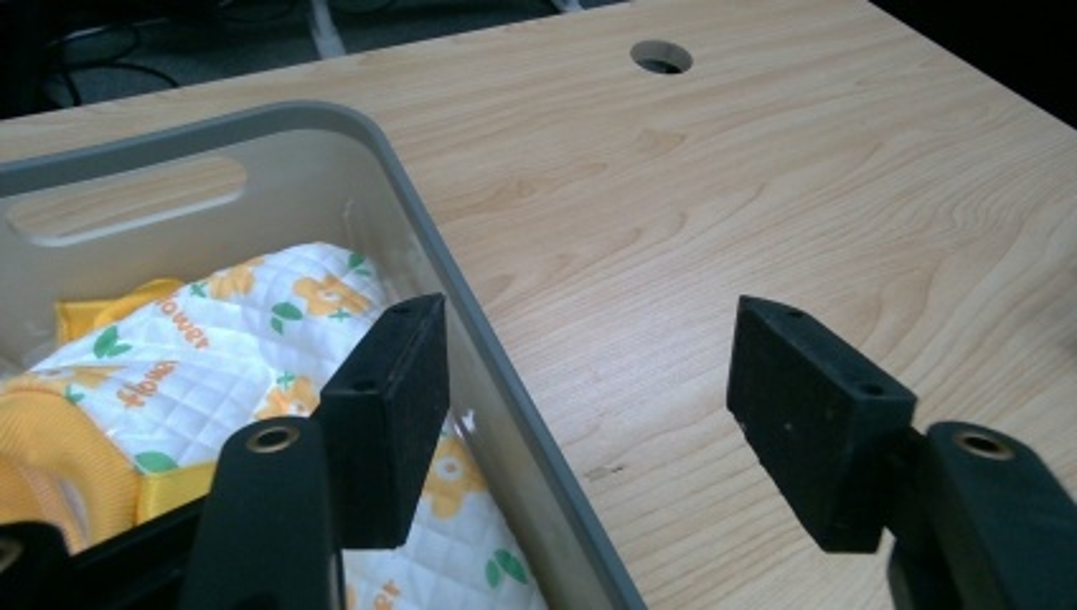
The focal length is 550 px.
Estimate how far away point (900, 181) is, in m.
0.370
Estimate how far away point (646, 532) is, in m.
0.227
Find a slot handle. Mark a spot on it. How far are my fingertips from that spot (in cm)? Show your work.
Where the fingertips would meet: at (585, 342), depth ≈ 11.4 cm
Slot handle: at (125, 196), depth ≈ 21.8 cm
Ahead = object depth − fingertip depth = 21.8 − 11.4 = 10.4 cm
Right of the fingertips ≈ -17.4 cm
Down from the fingertips ≈ -5.1 cm
Total distance = √(ahead² + right² + down²) = √(10.4² + (-17.4)² + (-5.1)²) = 20.9 cm
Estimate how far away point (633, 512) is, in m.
0.231
